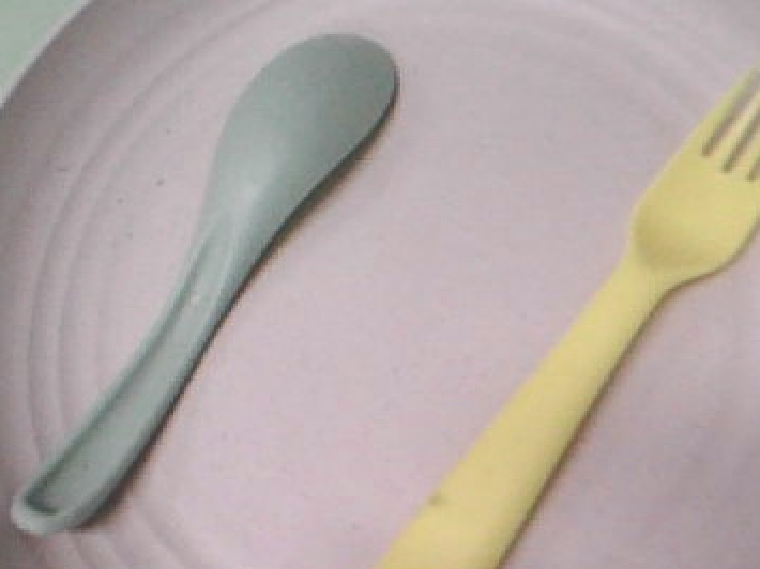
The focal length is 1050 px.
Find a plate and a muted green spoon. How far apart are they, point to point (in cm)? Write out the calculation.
Plate: pixel (566, 24), depth ≈ 26.9 cm
Muted green spoon: pixel (324, 95), depth ≈ 26.2 cm
Gap in the image plane ≈ 6.4 cm
Depth gap = 26.9 - 26.2 = 0.7 cm
Total distance = sqrt(gap in the image plane^2 + depth gap^2) = sqrt(6.4^2 + 0.7^2) = 6.4 cm
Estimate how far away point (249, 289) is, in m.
0.260
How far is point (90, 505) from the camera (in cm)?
24.0
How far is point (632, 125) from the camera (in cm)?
25.9
